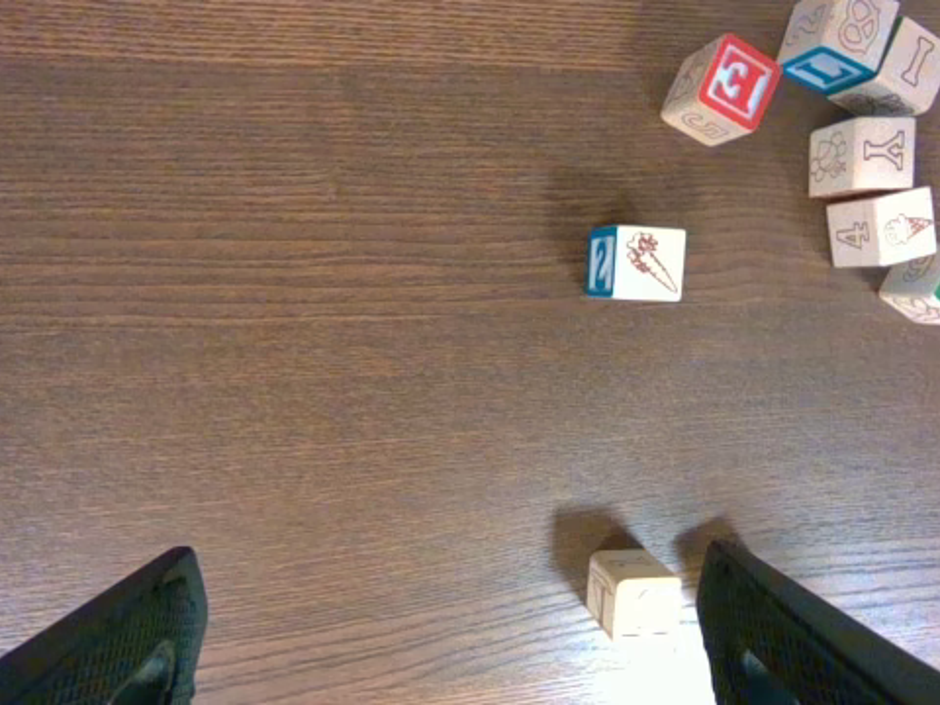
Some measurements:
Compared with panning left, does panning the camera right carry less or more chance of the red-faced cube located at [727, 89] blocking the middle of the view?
more
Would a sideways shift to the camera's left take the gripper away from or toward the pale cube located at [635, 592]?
away from
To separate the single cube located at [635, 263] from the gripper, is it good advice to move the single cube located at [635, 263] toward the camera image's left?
no
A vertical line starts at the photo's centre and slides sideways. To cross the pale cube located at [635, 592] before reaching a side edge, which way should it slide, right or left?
right
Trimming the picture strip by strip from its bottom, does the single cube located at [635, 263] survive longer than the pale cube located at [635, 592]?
yes
